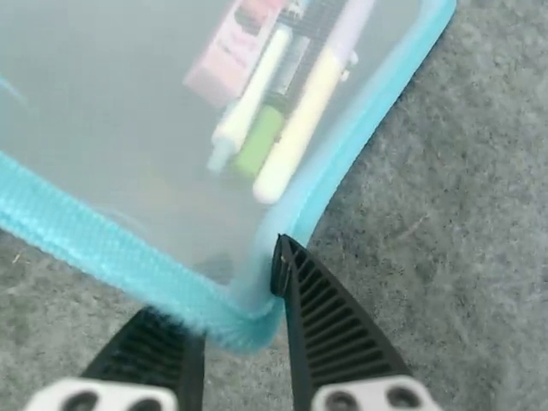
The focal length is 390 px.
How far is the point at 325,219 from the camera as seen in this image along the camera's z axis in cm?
17.7

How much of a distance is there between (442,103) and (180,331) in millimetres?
163

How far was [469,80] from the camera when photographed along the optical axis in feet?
0.635

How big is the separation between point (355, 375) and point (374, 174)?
0.116 metres

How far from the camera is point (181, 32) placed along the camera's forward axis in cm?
15.5

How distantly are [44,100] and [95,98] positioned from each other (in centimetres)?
1.8

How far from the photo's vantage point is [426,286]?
186mm

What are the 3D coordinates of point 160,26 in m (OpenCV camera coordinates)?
(-0.048, -0.071, 0.152)

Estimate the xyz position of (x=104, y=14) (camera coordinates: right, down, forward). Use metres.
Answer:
(-0.068, -0.073, 0.148)

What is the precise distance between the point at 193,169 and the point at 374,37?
10.1 centimetres

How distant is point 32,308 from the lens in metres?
0.154

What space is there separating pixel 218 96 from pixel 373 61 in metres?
0.072

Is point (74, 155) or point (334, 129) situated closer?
point (74, 155)

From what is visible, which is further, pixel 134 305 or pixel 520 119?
pixel 520 119

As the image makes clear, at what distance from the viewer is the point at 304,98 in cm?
16.6

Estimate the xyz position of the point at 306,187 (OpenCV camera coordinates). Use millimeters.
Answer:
(10, -8, 160)

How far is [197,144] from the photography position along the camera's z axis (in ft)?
0.506

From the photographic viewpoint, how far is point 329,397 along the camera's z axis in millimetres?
74

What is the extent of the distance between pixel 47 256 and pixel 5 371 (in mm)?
49

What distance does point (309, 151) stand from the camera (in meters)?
0.164

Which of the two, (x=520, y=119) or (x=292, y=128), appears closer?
(x=292, y=128)
